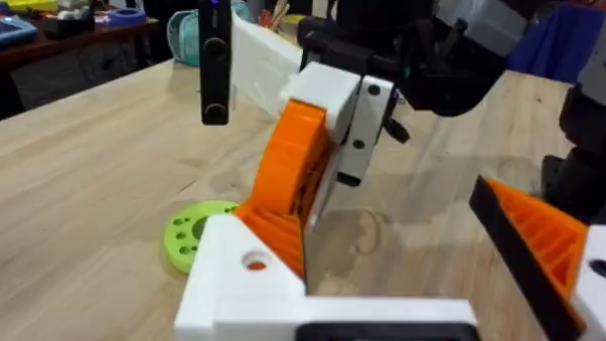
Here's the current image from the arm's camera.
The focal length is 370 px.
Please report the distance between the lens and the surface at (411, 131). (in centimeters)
57.9 cm
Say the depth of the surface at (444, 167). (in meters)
0.500 m
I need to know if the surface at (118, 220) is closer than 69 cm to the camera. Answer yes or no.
yes
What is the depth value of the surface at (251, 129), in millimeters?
546 mm
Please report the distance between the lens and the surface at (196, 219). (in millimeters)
362 mm
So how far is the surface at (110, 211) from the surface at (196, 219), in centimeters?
10.1 cm
